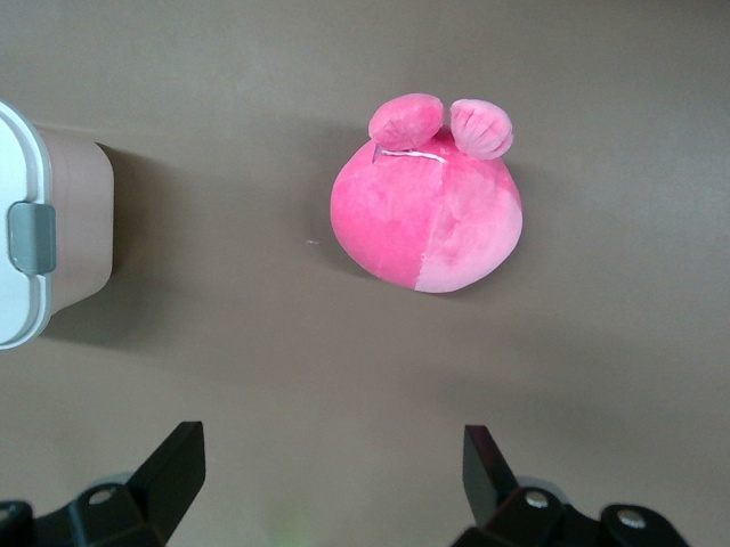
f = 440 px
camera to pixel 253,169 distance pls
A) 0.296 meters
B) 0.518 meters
B

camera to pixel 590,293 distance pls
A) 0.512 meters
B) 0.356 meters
A

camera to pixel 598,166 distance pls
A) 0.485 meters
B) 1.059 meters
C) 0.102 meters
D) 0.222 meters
A

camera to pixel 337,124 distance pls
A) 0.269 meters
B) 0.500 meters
B

